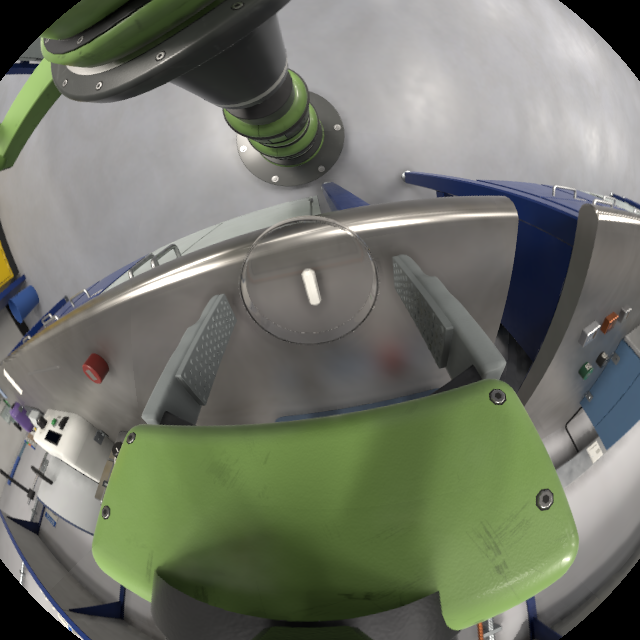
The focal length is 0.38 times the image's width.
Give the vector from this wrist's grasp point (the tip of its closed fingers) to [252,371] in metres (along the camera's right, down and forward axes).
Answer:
(-0.054, 0.065, 0.062)

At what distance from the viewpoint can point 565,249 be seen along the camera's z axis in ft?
1.331

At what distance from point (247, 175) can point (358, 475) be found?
1067 millimetres

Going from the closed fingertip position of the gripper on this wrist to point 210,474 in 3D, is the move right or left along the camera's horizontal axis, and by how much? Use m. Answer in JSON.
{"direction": "left", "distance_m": 0.016}

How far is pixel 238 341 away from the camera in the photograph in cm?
18.6

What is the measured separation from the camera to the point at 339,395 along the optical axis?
0.758 ft

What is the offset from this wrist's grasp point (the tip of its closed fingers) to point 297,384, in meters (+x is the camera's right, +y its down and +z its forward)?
(-0.014, 0.079, 0.074)

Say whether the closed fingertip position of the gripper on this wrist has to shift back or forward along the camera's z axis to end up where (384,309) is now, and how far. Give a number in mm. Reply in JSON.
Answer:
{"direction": "forward", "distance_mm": 28}

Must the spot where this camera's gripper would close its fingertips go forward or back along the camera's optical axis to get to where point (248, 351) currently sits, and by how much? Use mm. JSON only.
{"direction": "forward", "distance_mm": 48}

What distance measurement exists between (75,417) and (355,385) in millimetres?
586

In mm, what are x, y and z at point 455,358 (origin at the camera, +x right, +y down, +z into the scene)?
(50, 14, 79)

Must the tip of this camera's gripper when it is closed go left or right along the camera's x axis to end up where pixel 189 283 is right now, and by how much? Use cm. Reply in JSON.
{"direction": "left", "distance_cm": 8.7}

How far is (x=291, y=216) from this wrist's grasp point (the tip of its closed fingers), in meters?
0.466

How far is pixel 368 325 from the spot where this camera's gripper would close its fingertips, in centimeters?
6.1

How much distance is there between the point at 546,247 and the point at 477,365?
2.669 feet

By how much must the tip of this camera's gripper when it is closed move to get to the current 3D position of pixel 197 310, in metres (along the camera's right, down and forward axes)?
(-0.087, 0.011, 0.023)

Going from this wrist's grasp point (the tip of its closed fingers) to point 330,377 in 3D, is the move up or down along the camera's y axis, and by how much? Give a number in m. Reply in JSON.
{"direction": "down", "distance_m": 0.071}

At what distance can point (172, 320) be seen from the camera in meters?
0.172

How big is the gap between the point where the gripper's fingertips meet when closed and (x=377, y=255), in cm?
5.0

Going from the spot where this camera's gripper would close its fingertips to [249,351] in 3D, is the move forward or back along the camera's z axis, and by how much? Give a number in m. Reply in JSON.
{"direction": "forward", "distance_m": 0.048}
